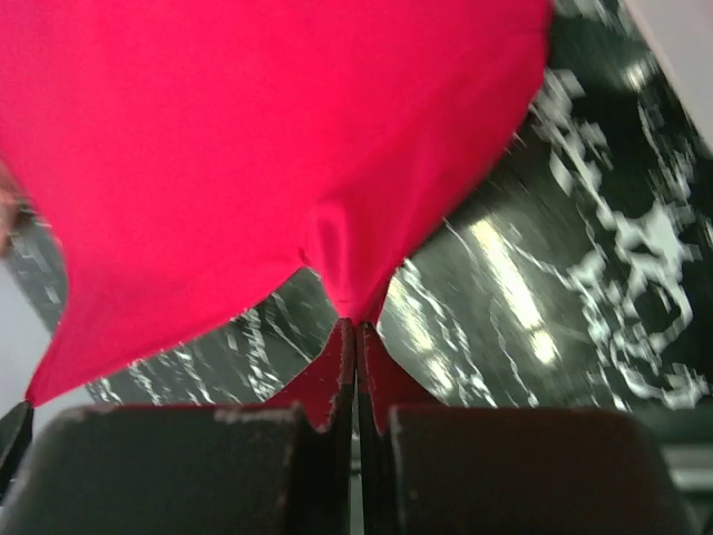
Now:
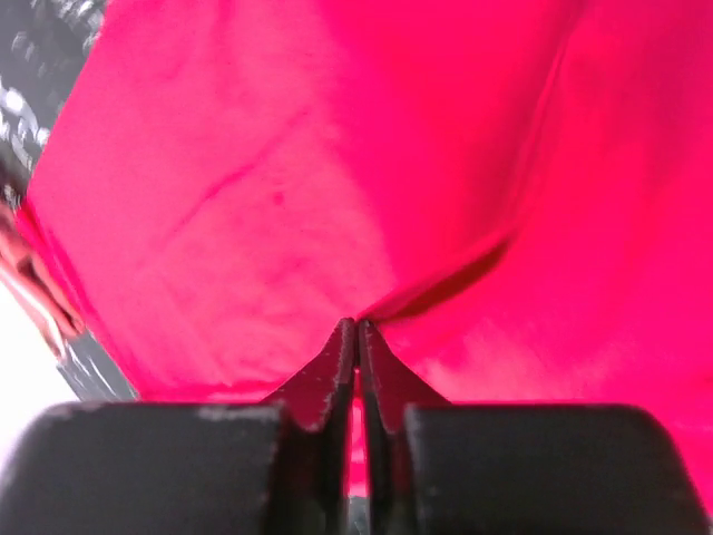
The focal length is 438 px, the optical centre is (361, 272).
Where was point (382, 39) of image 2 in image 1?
out of view
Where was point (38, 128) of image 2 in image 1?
out of view
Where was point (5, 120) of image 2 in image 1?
out of view
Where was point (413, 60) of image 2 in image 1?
out of view
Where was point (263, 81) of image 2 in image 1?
out of view
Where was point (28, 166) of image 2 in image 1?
out of view
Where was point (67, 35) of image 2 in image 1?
out of view
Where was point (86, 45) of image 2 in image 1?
out of view
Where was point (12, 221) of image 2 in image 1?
out of view
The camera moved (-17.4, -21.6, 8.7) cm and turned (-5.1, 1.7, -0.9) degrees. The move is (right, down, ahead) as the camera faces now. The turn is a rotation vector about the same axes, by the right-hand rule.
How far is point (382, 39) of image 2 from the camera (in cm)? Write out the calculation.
Same point in image 1: out of view, so can't triangulate
Estimated depth ≈ 16.6 cm
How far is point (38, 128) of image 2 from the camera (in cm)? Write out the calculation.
Same point in image 1: out of view, so can't triangulate
Estimated depth ≈ 33.5 cm
